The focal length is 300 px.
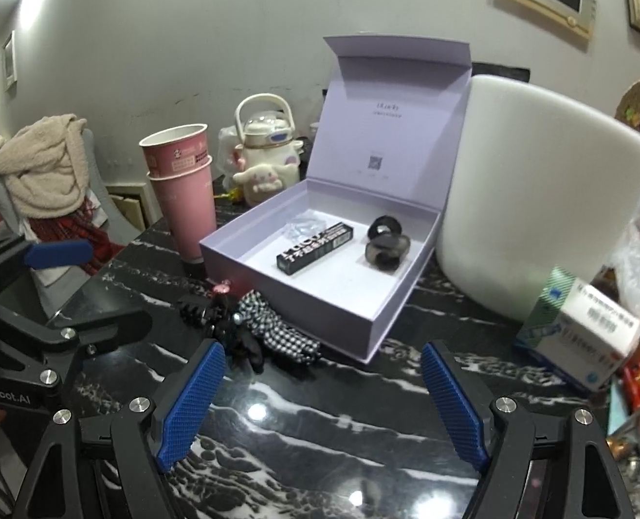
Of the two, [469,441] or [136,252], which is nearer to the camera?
[469,441]

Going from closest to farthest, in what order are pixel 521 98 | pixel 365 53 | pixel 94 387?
1. pixel 521 98
2. pixel 94 387
3. pixel 365 53

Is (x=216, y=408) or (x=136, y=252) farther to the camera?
(x=136, y=252)

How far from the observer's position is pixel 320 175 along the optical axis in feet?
1.512

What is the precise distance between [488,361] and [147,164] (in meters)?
0.433

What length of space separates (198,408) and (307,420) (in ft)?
0.532

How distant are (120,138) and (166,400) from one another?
3.705 ft

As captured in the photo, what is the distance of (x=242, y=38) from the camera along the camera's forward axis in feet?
1.839

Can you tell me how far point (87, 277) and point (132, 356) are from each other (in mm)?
761

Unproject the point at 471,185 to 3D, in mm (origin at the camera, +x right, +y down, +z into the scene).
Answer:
(173, -85, 304)

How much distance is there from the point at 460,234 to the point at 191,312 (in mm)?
320

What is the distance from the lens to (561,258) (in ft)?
0.728

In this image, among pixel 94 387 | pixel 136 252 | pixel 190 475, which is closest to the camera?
pixel 190 475

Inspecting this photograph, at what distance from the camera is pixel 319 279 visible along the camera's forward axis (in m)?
0.360

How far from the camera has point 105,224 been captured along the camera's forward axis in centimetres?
83.2

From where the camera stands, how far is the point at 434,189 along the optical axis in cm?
37.7

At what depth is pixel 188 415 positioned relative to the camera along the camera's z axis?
0.251 ft

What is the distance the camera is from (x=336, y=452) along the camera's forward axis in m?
0.197

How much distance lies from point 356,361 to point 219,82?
2.392 feet

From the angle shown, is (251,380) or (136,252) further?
(136,252)

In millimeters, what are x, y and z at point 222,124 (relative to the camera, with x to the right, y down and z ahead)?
(-261, -359, 712)

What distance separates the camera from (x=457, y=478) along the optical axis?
167 millimetres

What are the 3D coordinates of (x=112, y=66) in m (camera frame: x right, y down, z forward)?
(-0.716, -0.662, 0.682)
